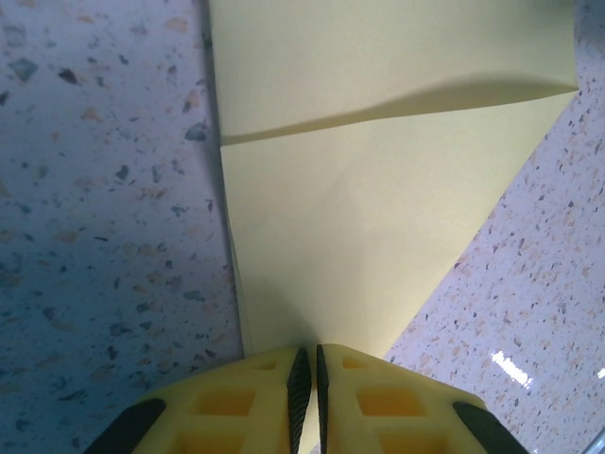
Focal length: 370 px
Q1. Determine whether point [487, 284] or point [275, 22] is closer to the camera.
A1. point [275, 22]

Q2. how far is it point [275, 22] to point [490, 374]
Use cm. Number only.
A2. 13.3

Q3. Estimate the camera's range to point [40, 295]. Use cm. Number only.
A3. 6.3

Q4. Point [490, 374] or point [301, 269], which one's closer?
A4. point [301, 269]

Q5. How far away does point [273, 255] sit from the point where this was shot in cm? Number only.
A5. 8.1

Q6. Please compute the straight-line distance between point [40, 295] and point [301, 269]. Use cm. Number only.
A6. 5.0

